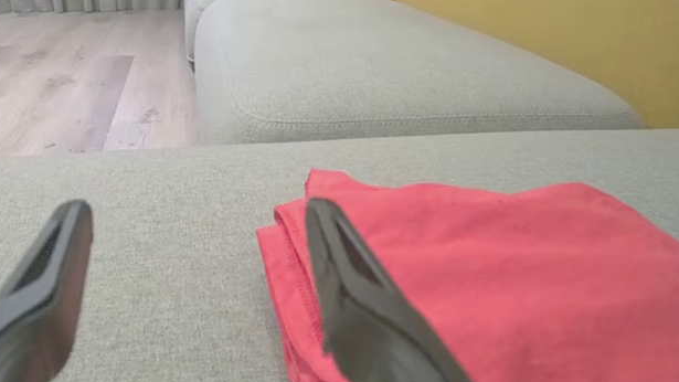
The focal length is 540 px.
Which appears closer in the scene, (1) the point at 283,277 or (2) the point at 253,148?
(1) the point at 283,277

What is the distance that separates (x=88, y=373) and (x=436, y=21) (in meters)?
1.126

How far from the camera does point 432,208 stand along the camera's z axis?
0.290m

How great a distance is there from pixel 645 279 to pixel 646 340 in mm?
33

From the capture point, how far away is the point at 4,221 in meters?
0.312

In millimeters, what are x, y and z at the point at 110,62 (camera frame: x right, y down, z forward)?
(-948, -547, 2124)

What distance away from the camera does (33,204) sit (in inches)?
13.23

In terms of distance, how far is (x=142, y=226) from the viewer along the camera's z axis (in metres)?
0.320

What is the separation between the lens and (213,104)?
2.674 ft

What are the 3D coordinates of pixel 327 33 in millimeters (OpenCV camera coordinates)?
(-22, -281, 981)

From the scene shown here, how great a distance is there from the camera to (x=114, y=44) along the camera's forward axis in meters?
2.391

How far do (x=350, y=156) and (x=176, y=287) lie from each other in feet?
0.724

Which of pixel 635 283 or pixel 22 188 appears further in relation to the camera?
pixel 22 188

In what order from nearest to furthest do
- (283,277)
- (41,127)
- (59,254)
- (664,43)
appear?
1. (59,254)
2. (283,277)
3. (664,43)
4. (41,127)

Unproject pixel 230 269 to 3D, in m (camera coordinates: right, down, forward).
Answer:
(-0.058, 0.043, 0.290)

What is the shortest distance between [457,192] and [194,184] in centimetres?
17.8

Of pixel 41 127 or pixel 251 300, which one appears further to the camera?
pixel 41 127

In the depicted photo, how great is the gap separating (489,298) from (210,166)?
241 millimetres

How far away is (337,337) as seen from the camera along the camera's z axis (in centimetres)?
8.9

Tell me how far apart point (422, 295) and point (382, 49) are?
689 millimetres

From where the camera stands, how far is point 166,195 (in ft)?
1.178

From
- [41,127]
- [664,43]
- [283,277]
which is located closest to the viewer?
[283,277]

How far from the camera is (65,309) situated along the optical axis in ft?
0.240
